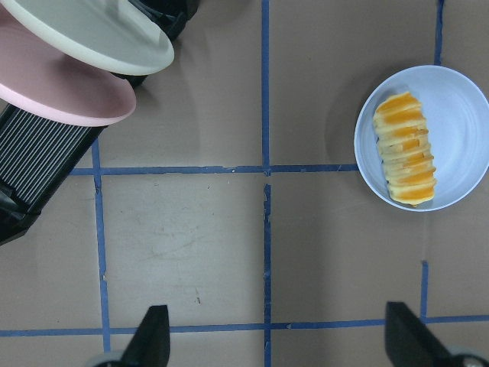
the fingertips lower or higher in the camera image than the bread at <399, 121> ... lower
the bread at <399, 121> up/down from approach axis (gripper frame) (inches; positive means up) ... 4.1
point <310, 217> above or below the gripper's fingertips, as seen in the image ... above
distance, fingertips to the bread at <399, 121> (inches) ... 15.1
